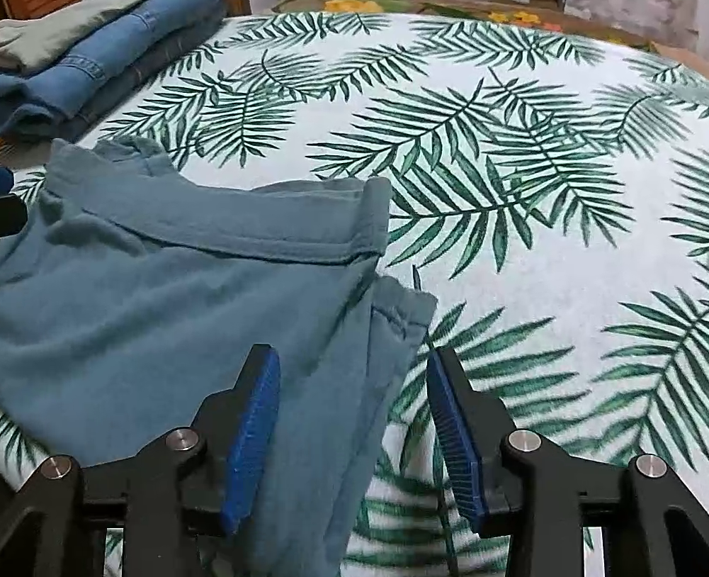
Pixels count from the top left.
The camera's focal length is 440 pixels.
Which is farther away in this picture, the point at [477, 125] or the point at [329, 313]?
The point at [477, 125].

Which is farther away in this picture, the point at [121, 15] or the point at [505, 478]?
The point at [121, 15].

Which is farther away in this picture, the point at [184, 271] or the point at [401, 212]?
The point at [401, 212].

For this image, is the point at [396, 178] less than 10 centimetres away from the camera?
No.

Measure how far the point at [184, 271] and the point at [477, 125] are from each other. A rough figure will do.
18 centimetres.

